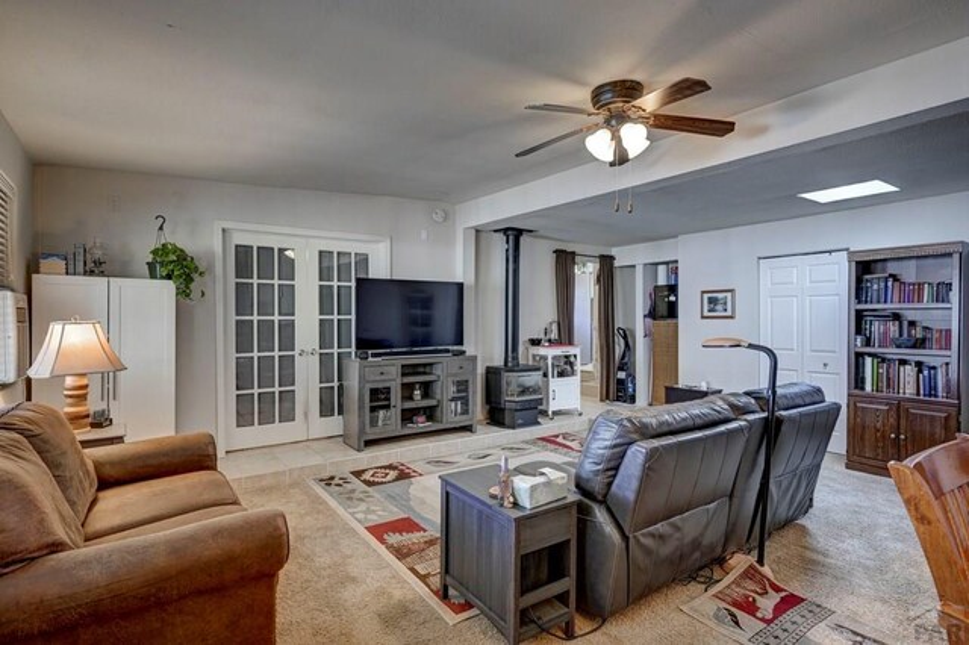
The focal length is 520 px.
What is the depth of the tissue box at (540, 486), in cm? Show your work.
Edge pixels: (512, 493), (567, 478)
Real size ≈ 22.9 cm
Apparent size = √((567 − 512)² + (493 − 478)²) = 57 px
Depth = focal length × real size / apparent size = 520 × 22.9 / 57 = 208.9 cm
